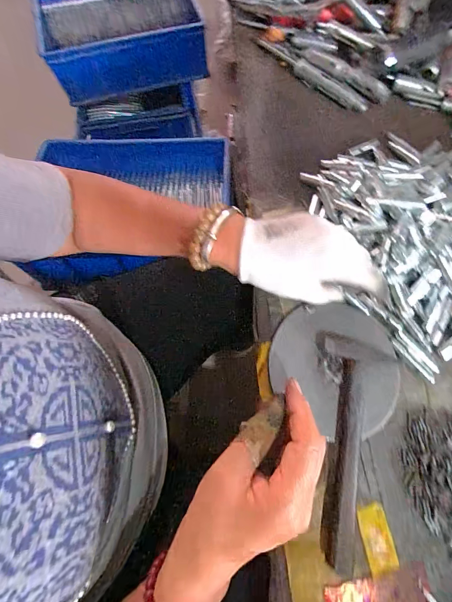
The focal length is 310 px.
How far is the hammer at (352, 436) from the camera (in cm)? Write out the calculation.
Edge pixels: (347, 337), (349, 578)
True size parallel to the image plane ≈ 21.3 cm
Size in pixels = √((349 - 347)² + (578 - 337)²) = 241 px
Depth = focal length × true size / size in pixels = 310 × 21.3 / 241 = 27.4 cm
